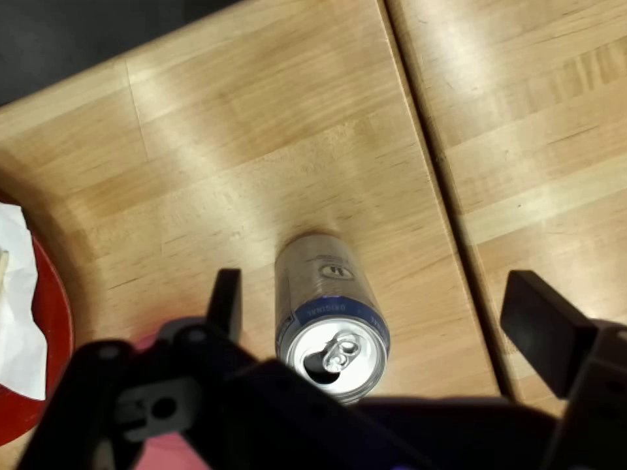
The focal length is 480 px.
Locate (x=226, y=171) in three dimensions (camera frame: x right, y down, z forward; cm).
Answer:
(-6.2, -4.6, 34.2)

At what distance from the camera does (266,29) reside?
1.032 feet

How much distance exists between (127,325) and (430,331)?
24.3 centimetres

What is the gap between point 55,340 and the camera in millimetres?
350

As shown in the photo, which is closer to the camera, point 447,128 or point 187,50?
point 187,50

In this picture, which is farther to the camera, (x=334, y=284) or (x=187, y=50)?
(x=187, y=50)

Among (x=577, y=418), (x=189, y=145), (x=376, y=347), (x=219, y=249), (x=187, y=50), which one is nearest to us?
(x=577, y=418)

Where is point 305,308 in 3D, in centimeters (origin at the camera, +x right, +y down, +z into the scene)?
(-0.5, 4.0, 26.3)

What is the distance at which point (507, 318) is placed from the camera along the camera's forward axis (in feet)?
0.530

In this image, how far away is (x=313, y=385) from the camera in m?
0.090

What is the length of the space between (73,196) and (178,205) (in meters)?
0.076

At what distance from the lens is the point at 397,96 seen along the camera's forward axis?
337 mm

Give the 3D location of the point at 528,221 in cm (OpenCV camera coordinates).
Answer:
(16.2, -1.0, 37.2)

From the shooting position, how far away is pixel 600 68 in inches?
13.36

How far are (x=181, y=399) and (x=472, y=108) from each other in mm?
302

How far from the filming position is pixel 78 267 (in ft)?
1.164

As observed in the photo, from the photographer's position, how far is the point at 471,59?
334 millimetres

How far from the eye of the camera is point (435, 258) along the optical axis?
37.5cm

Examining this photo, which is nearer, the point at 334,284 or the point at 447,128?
the point at 334,284

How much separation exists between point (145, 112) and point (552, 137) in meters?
0.288

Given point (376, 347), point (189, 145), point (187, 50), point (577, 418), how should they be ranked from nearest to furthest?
point (577, 418), point (376, 347), point (187, 50), point (189, 145)

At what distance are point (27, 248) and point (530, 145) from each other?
1.190 ft
